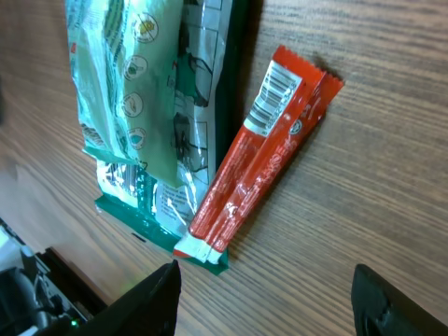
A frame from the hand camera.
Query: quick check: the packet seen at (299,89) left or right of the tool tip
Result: Right.
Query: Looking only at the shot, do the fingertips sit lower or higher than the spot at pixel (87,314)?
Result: Higher.
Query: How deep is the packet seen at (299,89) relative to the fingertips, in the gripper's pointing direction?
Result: Approx. 6.3 centimeters.
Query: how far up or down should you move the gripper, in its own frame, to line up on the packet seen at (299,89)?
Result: Up: 4.7 centimeters.
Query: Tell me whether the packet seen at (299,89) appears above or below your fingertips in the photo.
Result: Above.
